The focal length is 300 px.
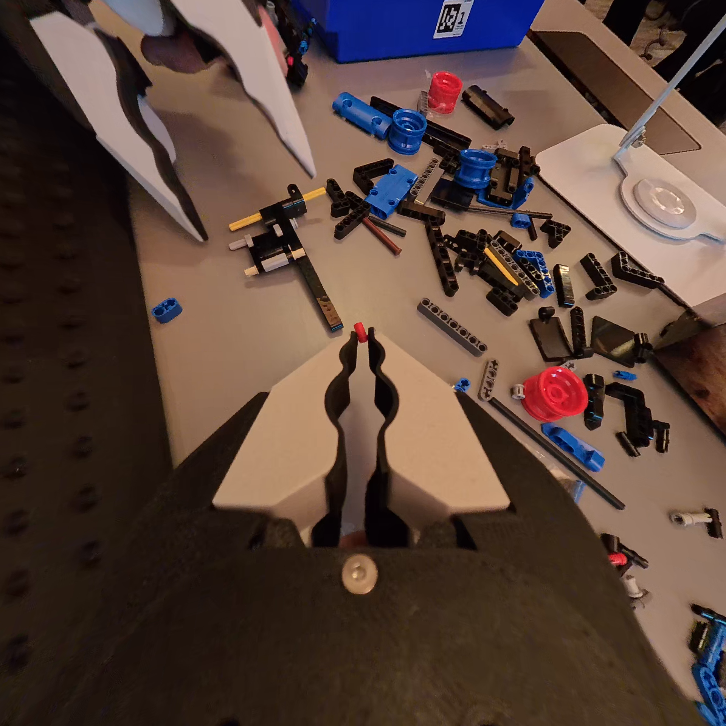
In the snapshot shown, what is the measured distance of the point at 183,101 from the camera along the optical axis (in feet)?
0.839

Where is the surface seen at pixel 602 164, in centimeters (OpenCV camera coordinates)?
(24.7, -20.5, 31.4)

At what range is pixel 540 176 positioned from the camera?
0.296 meters

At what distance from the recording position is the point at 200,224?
0.192 meters

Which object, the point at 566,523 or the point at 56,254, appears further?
the point at 56,254

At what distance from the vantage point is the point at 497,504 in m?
0.064

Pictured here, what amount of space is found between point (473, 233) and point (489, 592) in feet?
0.853

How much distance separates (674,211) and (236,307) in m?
0.402

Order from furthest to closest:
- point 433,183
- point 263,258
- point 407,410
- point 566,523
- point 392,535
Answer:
1. point 433,183
2. point 263,258
3. point 392,535
4. point 407,410
5. point 566,523

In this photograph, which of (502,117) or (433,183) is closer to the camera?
(433,183)

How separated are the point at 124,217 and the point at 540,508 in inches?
10.30

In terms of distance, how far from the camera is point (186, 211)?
180 millimetres

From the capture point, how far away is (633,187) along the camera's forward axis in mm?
299

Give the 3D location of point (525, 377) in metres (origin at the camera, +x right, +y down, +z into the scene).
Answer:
(0.110, 0.010, 0.206)

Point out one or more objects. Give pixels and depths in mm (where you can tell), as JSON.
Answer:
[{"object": "blue bin", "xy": [412, 27], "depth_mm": 315}, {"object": "small red pin", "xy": [359, 331]}]

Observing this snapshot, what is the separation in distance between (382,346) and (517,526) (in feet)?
0.240

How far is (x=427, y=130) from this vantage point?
0.286 meters

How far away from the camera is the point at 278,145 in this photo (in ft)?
0.838
